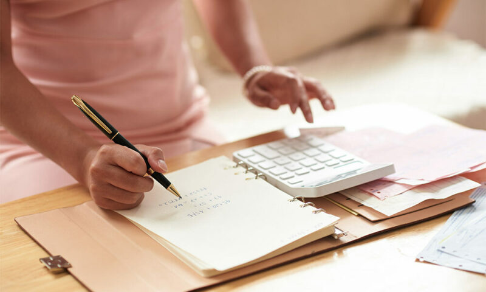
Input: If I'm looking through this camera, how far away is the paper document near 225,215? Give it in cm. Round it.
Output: about 75cm
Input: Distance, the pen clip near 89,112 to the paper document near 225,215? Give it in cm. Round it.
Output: about 15cm
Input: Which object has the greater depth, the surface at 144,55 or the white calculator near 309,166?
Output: the surface at 144,55
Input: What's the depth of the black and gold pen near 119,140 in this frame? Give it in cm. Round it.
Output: about 78cm
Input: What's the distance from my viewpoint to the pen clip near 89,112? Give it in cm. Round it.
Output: about 77cm
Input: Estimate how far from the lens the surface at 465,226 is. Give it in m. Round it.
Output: about 0.74m
